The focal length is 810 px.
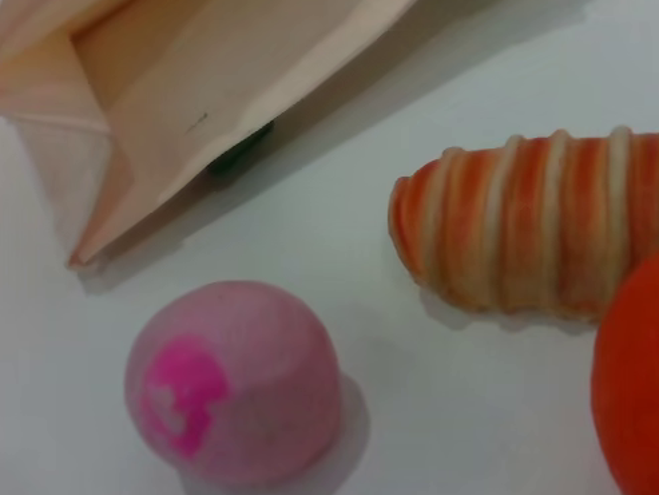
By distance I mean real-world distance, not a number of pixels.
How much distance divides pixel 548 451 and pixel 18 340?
214 mm

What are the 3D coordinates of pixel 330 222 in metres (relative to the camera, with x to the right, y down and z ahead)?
(0.001, -0.010, 0.322)

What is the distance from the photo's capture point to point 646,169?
0.242 metres

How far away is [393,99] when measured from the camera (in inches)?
14.42

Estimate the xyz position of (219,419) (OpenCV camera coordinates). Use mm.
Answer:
(-29, 46, 215)

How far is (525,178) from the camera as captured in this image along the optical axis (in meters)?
0.253

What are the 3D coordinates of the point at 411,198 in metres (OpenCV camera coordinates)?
(0.027, -0.016, 0.274)

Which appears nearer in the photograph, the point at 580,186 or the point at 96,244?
the point at 580,186

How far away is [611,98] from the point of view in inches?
12.72

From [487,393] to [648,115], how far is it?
13.4cm

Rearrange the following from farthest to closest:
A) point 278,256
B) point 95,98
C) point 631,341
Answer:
1. point 95,98
2. point 278,256
3. point 631,341

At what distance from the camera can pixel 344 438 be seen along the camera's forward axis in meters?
0.249

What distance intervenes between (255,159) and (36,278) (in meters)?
0.110

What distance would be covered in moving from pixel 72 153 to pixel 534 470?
0.279 meters

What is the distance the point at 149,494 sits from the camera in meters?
0.256

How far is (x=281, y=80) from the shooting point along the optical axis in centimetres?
38.1

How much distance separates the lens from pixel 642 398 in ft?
0.584

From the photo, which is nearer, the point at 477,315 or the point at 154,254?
the point at 477,315

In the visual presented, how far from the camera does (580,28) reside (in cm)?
36.0

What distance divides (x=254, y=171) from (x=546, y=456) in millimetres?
187

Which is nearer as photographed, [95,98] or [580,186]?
[580,186]

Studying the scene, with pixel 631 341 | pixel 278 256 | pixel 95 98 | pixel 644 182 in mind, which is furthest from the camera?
pixel 95 98

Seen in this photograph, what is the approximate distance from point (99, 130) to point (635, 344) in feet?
0.967
